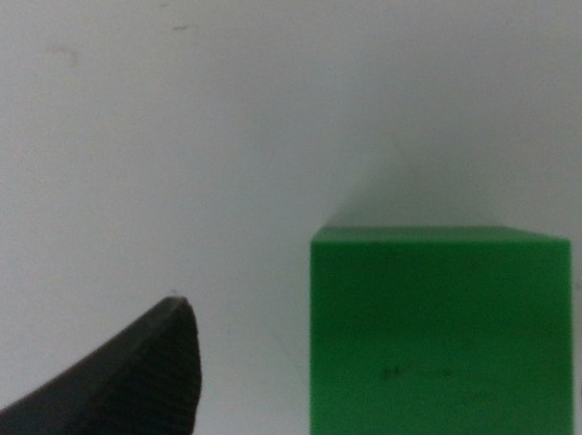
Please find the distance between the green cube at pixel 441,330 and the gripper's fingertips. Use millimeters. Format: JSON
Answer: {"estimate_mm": 10}
